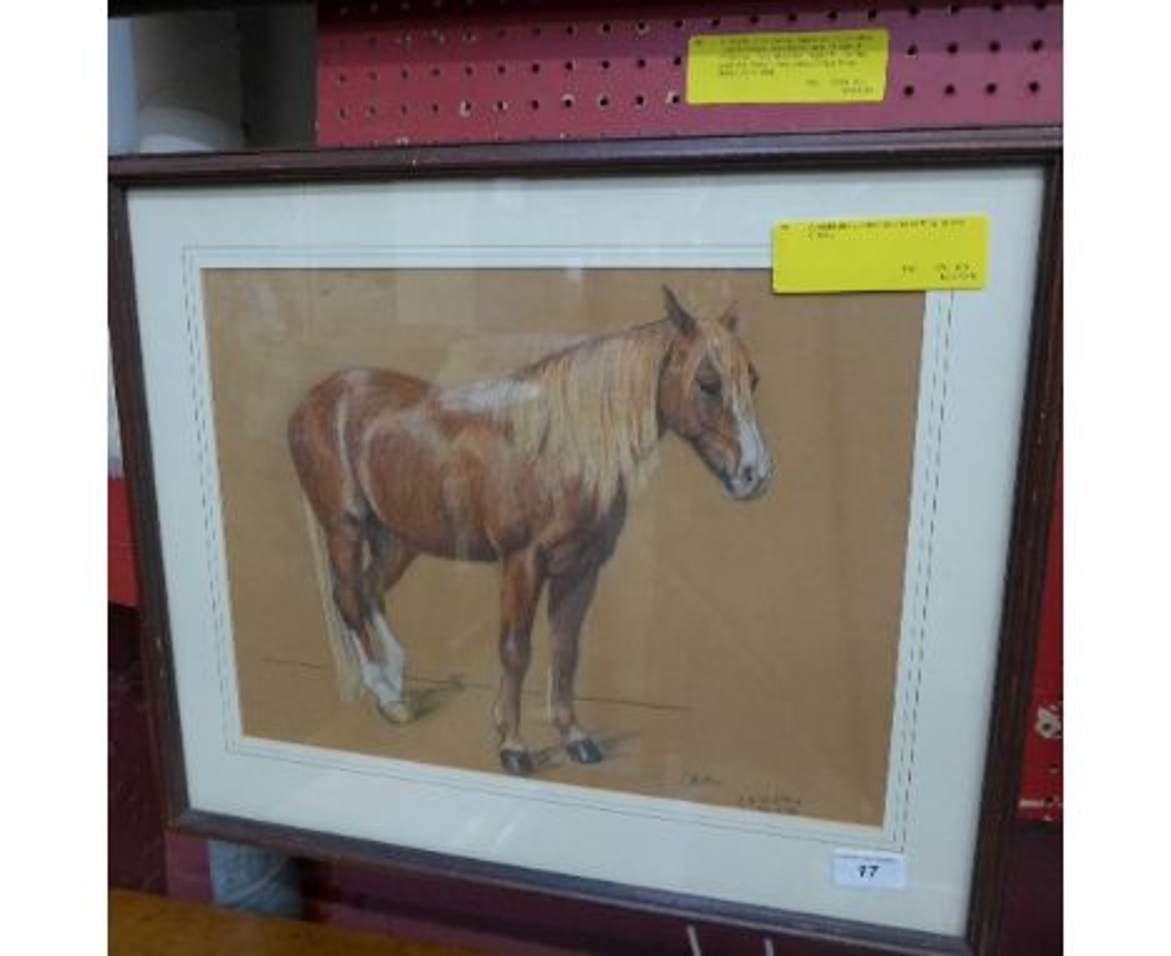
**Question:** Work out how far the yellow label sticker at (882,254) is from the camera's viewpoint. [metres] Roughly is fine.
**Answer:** That's 0.57 m.

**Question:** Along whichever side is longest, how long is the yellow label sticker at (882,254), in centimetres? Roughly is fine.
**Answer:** Estimated 10 cm.

